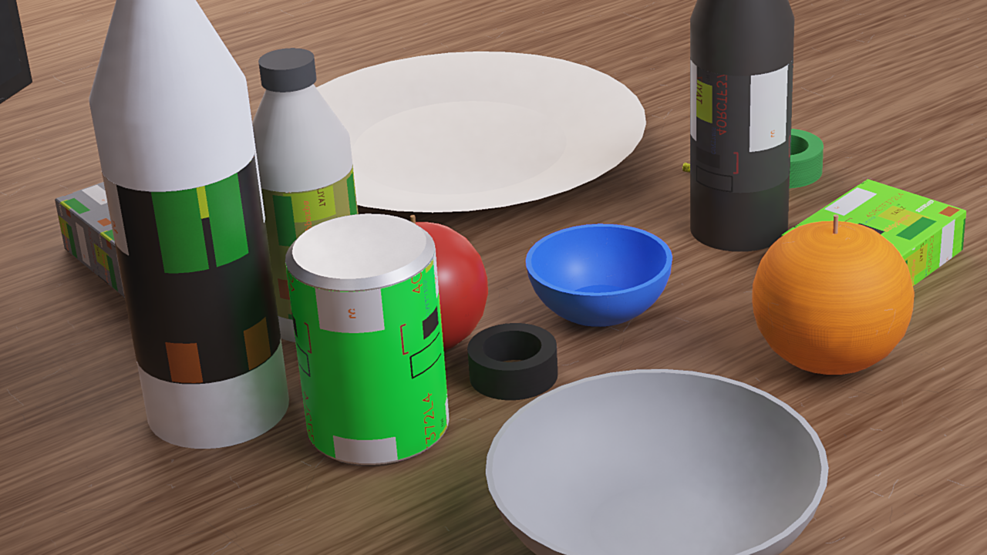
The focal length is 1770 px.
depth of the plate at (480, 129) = 123.3 centimeters
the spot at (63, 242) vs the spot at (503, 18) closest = the spot at (63, 242)
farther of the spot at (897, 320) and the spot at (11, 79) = the spot at (11, 79)
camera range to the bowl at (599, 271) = 104.0 centimeters
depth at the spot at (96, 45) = 141.9 centimeters
